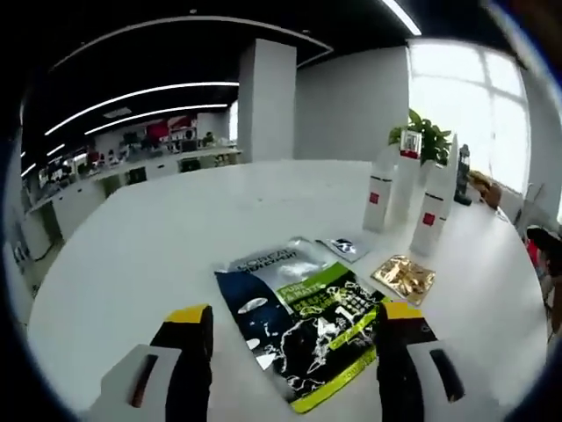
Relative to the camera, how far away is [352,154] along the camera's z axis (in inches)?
101.08

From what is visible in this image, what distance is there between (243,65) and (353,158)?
233.4 centimetres

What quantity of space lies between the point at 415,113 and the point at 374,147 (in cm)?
167.2

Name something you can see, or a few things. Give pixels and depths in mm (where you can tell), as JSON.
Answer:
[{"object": "white table", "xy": [149, 246], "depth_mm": 210}, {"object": "potted green plant", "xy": [425, 139], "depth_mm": 647}, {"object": "bright window", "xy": [465, 105]}, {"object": "white square pillar", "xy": [266, 101], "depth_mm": 2239}]

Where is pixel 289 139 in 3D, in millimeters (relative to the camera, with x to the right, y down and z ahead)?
(0, -1264, 2670)

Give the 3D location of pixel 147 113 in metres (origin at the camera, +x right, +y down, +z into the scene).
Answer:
(-3.705, -2.807, 3.153)

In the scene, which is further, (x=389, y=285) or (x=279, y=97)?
(x=279, y=97)

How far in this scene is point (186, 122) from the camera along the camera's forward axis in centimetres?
380.7

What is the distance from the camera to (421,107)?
149.6 cm

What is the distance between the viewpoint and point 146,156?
3.073 m

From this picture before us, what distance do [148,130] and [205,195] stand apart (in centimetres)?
452.9

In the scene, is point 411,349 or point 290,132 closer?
point 411,349

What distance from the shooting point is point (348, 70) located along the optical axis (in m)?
2.095

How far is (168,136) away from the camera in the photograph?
3317 mm

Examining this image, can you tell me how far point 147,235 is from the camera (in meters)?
0.237

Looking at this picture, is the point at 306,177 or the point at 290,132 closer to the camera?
the point at 306,177

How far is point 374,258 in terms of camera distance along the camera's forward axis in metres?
0.212

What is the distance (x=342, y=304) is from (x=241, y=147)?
2939 mm
